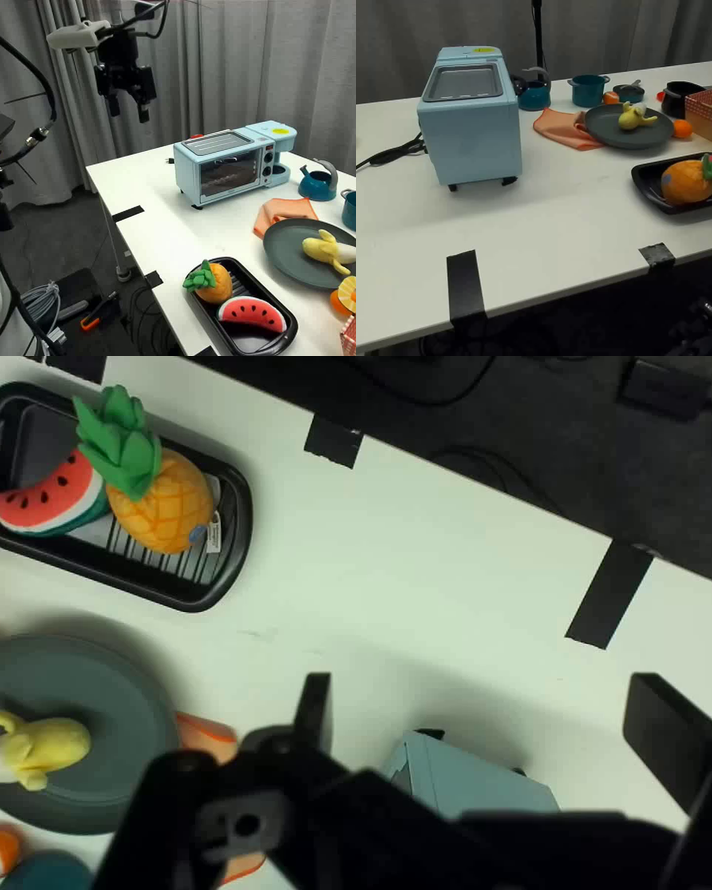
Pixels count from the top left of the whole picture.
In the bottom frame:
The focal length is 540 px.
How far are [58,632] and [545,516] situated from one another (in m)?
0.519

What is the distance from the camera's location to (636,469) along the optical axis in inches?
50.19

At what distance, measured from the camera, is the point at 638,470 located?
1.276 metres

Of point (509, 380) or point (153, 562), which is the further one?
point (509, 380)

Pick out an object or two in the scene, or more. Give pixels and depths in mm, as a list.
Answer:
- rimmed tray (45, 433): 512 mm
- pineapple (166, 505): 448 mm

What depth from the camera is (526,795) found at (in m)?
0.570

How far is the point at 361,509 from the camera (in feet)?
1.757

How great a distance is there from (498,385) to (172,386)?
3.060 feet

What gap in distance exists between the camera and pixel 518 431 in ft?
4.115

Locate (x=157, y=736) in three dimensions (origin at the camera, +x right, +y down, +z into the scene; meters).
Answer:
(-0.223, 0.129, 0.619)

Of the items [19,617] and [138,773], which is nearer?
[19,617]

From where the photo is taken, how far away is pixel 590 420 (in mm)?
1241

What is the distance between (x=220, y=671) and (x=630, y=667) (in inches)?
17.83

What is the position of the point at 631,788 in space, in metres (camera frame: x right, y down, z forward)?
(0.334, 0.200, 0.648)

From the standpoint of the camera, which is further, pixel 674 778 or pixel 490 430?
pixel 490 430

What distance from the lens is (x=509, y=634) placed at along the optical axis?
1.909 feet

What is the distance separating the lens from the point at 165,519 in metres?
0.453

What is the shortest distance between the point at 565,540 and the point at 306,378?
2.931 feet
